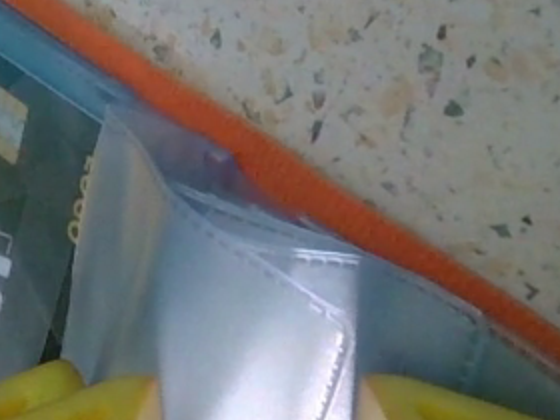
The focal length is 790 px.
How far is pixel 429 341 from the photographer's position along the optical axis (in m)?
0.090

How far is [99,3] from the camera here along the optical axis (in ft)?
0.404

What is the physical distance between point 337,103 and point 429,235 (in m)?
0.020

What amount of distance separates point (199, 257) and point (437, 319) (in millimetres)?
29

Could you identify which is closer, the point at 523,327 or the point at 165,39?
the point at 523,327

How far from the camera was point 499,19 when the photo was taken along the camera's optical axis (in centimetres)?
8.4

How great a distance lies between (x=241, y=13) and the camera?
0.346 feet

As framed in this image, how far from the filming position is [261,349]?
96 mm

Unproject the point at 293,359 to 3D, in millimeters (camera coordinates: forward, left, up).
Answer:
(96, -1, -17)

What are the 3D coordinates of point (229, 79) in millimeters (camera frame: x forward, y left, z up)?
(109, 7, 18)

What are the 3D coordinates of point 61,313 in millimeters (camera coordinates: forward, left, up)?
(129, 36, -17)

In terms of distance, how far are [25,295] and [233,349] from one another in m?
0.053

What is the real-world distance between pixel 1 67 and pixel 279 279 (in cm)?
6.8

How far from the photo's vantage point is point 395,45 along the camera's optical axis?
92 mm

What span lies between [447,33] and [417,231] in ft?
0.077

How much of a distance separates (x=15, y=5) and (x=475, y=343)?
9.8 cm

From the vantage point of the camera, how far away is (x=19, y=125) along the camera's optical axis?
129 mm

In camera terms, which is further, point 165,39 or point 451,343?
point 165,39

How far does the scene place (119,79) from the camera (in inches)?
4.79

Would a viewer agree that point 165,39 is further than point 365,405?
Yes

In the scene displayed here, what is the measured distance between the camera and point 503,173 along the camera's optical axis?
8.7 cm
